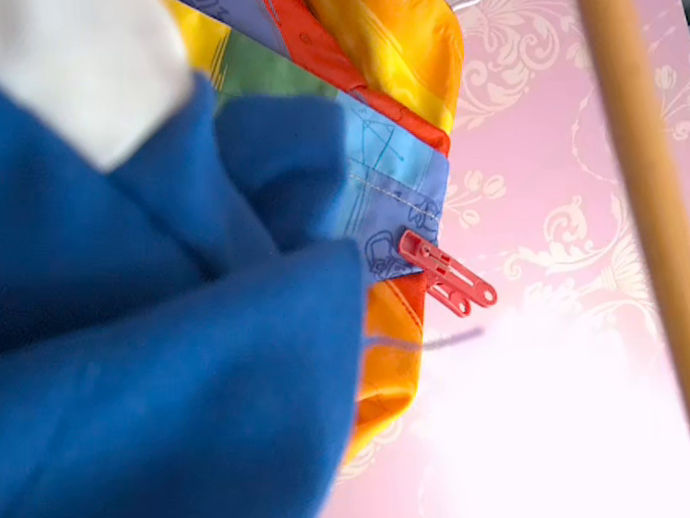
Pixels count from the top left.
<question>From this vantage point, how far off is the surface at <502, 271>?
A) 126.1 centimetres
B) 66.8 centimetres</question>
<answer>B</answer>
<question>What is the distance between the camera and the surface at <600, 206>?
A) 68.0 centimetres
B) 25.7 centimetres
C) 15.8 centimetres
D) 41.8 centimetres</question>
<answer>A</answer>
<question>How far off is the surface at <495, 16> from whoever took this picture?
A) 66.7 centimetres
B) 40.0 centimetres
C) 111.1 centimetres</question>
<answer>A</answer>
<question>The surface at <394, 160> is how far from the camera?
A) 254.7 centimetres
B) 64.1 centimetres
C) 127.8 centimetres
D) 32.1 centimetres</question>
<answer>D</answer>
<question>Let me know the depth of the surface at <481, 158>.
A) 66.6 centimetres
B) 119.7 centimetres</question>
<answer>A</answer>
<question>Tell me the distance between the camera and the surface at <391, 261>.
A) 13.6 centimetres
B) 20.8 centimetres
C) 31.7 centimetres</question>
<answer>C</answer>
